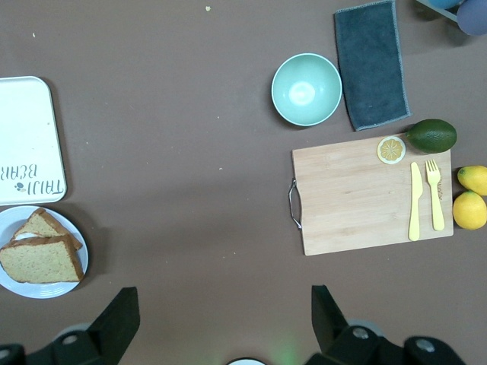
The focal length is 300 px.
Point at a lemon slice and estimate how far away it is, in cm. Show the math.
Location: (391, 148)
Edges: (377, 150), (405, 150)
Span in pixels = 405 - 377 = 28 px
Physical span ~ 5.7 cm
Depth = focal length * physical span / span in pixels = 300 * 5.7 / 28 = 61.1 cm
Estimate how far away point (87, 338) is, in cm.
10.7
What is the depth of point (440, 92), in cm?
60.1
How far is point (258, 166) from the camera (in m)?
0.630
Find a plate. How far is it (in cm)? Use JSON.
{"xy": [14, 217], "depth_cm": 62.5}
